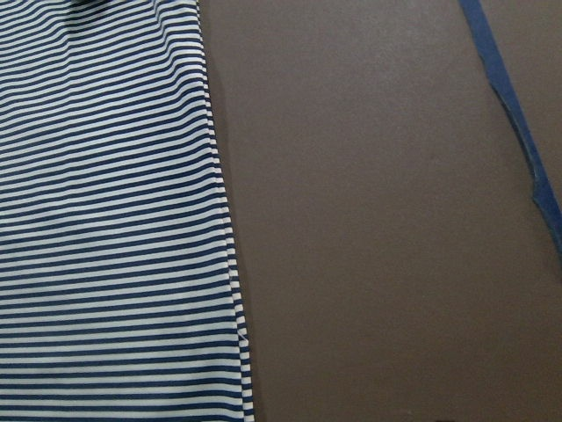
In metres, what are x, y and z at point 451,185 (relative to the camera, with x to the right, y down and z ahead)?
(0.088, -0.013, 0.210)

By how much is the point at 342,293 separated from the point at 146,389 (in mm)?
125

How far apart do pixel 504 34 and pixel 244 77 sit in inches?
5.88

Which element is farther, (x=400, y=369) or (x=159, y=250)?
(x=159, y=250)

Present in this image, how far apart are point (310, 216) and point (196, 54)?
13.1 cm

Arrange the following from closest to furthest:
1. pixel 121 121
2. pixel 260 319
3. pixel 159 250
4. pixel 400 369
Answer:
pixel 400 369
pixel 260 319
pixel 159 250
pixel 121 121

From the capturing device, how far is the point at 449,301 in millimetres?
200

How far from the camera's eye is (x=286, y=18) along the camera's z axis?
0.257m

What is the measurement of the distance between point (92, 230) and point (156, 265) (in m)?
0.053

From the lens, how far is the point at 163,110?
0.878 ft

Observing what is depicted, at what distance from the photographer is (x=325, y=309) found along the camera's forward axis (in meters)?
0.215

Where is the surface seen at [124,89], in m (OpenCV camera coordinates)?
(-0.108, -0.083, 0.278)

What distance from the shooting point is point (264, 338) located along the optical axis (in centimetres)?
22.1

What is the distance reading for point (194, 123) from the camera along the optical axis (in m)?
0.253

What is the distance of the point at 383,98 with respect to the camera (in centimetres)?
22.9

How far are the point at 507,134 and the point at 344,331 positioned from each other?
13.1cm

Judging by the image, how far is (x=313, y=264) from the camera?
0.222 meters

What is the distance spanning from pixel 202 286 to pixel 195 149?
3.27 inches

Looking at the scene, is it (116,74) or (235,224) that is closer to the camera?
(235,224)

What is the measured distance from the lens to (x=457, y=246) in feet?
0.667

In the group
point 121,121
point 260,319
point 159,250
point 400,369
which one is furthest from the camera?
point 121,121

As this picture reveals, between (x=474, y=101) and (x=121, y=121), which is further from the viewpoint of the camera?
(x=121, y=121)

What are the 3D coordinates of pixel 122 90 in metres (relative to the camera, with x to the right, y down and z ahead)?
(-0.110, -0.082, 0.279)
